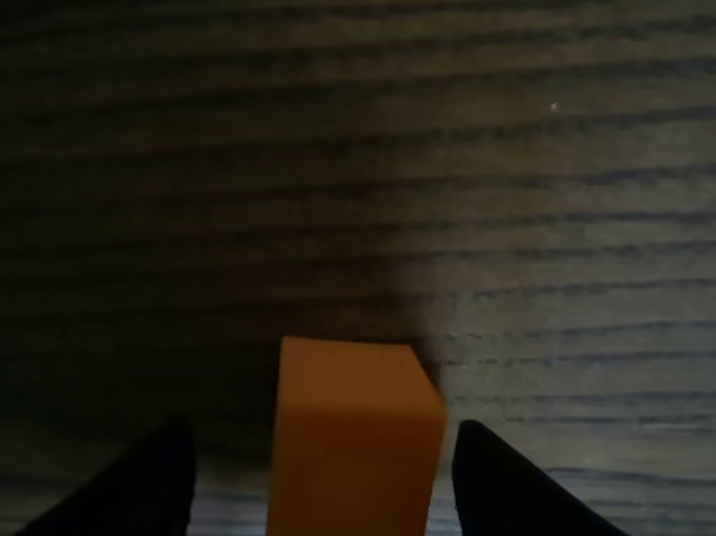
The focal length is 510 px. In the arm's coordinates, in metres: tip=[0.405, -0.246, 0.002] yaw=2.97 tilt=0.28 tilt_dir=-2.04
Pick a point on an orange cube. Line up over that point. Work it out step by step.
Orange cube: at (354, 451)
Where the gripper would land: (321, 449)
Offset right in the picture: about 0.003 m
Offset up in the picture: about 0.011 m
Picture right, in the arm's axes = (cos(yaw), sin(yaw)) = (cos(2.97), sin(2.97)) = (-0.985, 0.171)
Picture up, in the arm's axes = (-sin(yaw), cos(yaw)) = (-0.171, -0.985)
Move = offset right * picture right + offset up * picture up = 0.003 * (-0.985, 0.171) + 0.011 * (-0.171, -0.985) = (-0.005, -0.010) m
Target = tip + move = (0.405, -0.246) + (-0.005, -0.010) = (0.400, -0.256) m
Distance to move = sqrt((-0.005)^2 + (-0.010)^2) = 0.011 m
Lined up already (within 0.02 m)? 0.011 < 0.02, so yes
